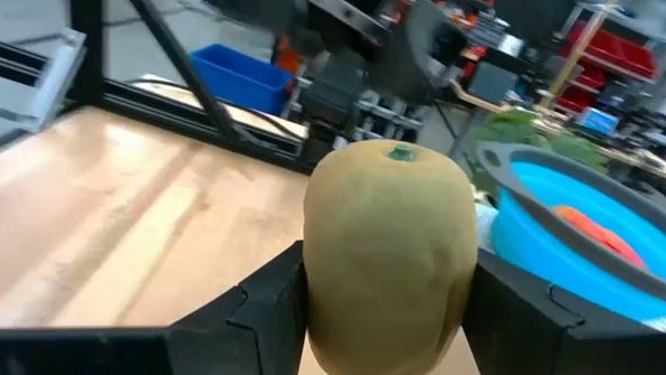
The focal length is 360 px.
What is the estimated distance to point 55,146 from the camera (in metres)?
0.471

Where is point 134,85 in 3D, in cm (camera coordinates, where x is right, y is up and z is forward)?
(-34.3, 17.6, 63.4)

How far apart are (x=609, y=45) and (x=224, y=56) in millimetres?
4281

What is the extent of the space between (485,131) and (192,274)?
0.431 metres

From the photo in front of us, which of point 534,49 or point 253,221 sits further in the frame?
point 534,49

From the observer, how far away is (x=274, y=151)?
1.970 feet

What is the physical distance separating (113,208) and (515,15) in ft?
15.817

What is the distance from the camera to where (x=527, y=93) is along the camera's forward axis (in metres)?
2.578

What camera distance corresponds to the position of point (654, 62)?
13.404ft

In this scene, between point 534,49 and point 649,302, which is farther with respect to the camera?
point 534,49

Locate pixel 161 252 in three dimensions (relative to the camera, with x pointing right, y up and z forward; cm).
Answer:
(-18.2, -6.9, 38.7)

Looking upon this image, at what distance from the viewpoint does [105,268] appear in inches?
13.84

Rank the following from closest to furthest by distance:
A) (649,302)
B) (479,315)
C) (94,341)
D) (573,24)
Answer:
(94,341)
(479,315)
(649,302)
(573,24)

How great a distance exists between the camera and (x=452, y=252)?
0.258 feet

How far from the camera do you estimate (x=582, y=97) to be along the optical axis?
406.6 centimetres

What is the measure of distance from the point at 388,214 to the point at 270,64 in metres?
2.420

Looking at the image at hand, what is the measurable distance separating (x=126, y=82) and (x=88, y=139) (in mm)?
187

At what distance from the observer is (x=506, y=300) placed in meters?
0.072

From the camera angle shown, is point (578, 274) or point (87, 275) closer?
point (578, 274)

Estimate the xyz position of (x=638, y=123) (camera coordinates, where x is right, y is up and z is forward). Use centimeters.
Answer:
(250.1, 52.1, 286.6)

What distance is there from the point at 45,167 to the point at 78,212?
9.2cm

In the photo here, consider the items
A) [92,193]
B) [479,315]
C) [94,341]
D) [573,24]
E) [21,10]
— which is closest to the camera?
[94,341]

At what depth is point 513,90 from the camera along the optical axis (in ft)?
7.061
